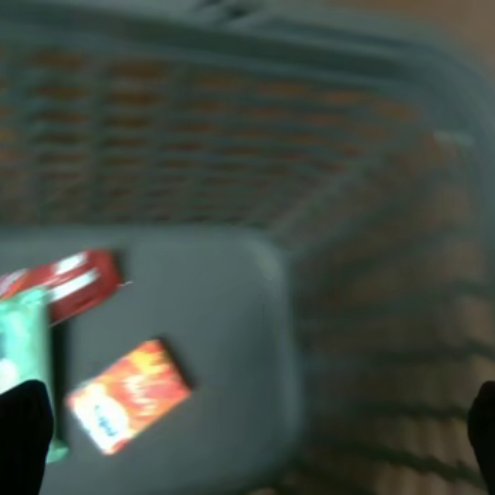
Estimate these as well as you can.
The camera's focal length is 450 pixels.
The separation between the fingertips and the orange snack bar measures 29.1 centimetres.
Taken left-right from the claw, the red pack located at 81,281 is located 14.5 centimetres left.
The approach depth from the fingertips to the red pack located at 81,281 is about 24.3 centimetres.
